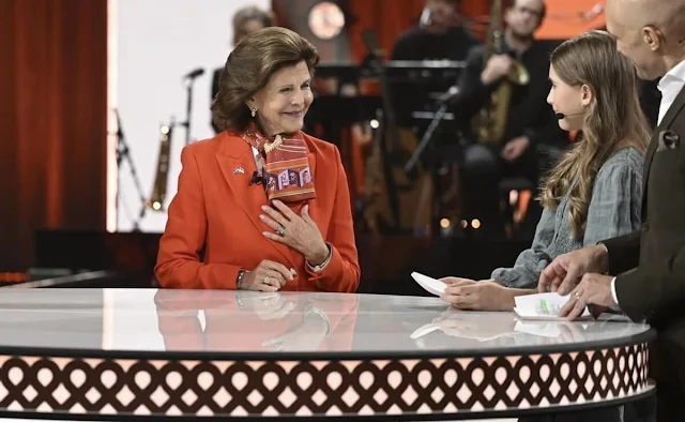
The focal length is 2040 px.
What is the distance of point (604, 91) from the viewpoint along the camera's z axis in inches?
178

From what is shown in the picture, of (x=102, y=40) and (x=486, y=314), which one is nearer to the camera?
(x=486, y=314)

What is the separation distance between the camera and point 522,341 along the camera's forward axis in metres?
3.23

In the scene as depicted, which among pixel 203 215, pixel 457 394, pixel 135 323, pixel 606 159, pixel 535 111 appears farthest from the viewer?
pixel 535 111

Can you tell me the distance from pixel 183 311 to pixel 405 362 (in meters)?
1.09

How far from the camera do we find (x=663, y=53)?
3.64 m

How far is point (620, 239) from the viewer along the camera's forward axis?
3.96m

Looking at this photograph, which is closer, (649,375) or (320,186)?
(649,375)

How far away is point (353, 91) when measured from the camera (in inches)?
551

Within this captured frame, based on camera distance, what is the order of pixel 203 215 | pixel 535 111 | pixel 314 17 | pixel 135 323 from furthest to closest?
pixel 314 17 → pixel 535 111 → pixel 203 215 → pixel 135 323

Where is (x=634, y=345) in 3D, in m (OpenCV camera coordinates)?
(0.47, 0.22, 3.30)

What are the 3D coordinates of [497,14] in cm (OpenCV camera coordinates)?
(96, -122, 1267)

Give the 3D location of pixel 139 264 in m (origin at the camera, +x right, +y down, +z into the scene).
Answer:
(-1.16, 0.30, 11.70)

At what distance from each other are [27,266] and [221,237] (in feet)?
31.6

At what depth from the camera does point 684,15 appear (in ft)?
11.7

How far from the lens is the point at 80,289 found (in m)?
4.89

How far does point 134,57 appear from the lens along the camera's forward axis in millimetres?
15568

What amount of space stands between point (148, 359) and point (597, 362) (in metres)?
0.72

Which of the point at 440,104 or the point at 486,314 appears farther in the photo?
the point at 440,104

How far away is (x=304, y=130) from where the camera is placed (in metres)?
11.6

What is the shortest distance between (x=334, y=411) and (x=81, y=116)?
12.5 metres

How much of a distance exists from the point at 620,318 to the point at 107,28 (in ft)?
39.1

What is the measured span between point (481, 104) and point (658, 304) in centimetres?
829
